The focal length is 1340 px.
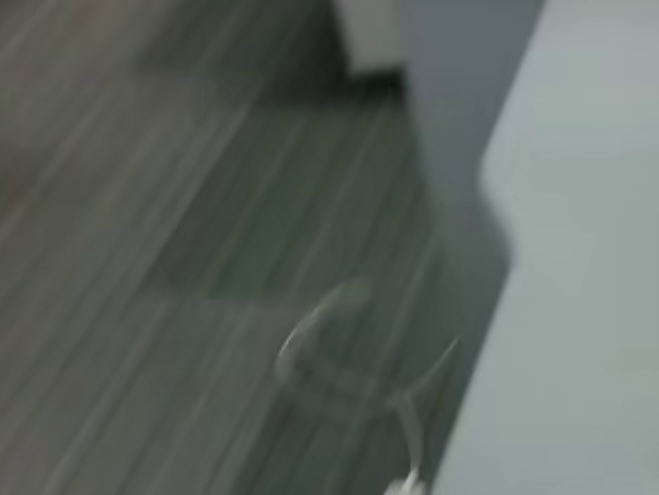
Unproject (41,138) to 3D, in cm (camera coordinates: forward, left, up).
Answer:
(205.4, 41.8, 15.7)

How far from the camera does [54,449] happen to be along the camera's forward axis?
5.018 ft

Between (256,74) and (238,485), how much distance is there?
0.829m

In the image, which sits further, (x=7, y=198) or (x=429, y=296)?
(x=7, y=198)

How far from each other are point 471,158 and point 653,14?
49.3cm

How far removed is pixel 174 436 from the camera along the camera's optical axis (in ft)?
4.937

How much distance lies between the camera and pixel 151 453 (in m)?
1.493

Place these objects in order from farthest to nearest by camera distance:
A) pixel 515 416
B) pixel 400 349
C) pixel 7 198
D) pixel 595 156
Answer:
pixel 7 198
pixel 400 349
pixel 595 156
pixel 515 416

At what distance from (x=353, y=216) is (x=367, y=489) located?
1.519 ft

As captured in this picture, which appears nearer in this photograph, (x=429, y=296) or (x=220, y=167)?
(x=429, y=296)

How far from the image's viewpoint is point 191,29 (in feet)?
7.290

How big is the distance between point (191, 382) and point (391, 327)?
0.781 feet

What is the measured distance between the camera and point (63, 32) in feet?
7.523

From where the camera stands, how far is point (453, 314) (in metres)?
1.566

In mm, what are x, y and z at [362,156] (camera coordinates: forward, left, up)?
(1848, -46, 124)

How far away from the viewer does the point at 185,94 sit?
2072mm

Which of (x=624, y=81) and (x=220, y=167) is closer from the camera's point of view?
(x=624, y=81)

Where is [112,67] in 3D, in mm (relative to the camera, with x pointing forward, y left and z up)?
(2173, 334, 277)

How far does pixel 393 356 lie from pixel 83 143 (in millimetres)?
706

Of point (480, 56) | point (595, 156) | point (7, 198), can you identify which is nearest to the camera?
point (595, 156)

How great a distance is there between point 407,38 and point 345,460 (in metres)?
0.579

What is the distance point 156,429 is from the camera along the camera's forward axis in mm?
1520

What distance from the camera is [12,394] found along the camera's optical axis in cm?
162.1
